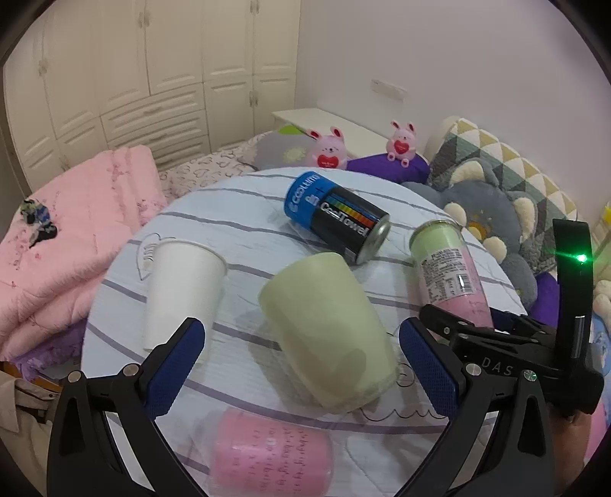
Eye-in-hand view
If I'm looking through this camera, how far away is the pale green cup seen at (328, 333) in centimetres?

13.7cm

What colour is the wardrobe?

Creamy white

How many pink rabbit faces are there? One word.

Two

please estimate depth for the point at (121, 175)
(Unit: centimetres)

75.6cm

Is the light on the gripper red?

No, the light on the gripper is green.

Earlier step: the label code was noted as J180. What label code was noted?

The label code noted was J180.

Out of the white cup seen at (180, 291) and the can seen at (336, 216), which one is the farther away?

The can

